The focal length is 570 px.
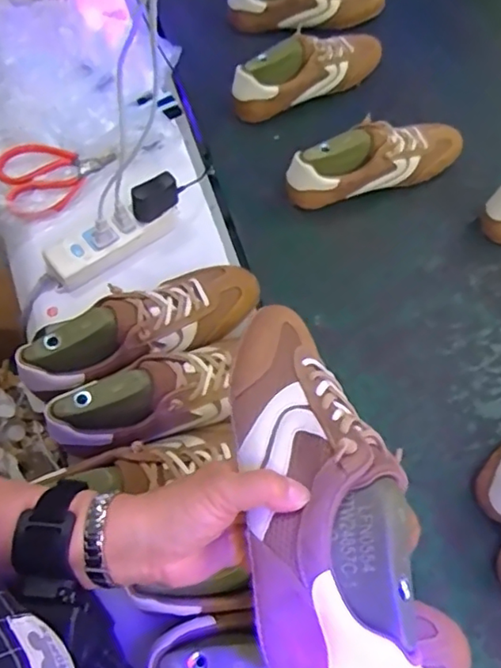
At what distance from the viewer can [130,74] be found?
2.504 ft

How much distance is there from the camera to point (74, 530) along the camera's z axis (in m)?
0.346

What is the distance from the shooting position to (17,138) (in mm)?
753

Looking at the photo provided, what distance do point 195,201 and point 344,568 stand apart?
1.693 ft

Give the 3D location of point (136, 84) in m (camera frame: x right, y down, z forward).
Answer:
(-0.156, -0.340, 0.779)

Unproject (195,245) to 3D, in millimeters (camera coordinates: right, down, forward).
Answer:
(-72, -115, 741)

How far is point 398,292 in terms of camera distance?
761mm

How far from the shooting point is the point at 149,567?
0.345 m

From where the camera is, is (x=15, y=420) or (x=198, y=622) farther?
(x=15, y=420)

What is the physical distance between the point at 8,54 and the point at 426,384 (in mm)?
683

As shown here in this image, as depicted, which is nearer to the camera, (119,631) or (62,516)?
(62,516)

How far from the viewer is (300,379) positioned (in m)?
0.405

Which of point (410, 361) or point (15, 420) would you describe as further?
point (15, 420)

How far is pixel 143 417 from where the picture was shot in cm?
55.1

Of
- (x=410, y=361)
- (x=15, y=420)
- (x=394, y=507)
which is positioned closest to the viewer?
(x=394, y=507)

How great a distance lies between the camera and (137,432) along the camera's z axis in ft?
1.798

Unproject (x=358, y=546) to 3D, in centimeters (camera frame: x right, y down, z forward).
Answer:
(6.2, 12.3, 33.2)

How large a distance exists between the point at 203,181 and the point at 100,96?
0.214 meters

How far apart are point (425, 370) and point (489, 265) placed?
0.192 meters

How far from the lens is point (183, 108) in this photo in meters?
0.829

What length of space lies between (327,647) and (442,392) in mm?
429

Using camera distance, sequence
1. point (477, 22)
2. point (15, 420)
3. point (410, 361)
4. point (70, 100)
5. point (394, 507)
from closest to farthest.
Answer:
point (394, 507)
point (410, 361)
point (70, 100)
point (477, 22)
point (15, 420)

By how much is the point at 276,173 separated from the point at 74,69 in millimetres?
314
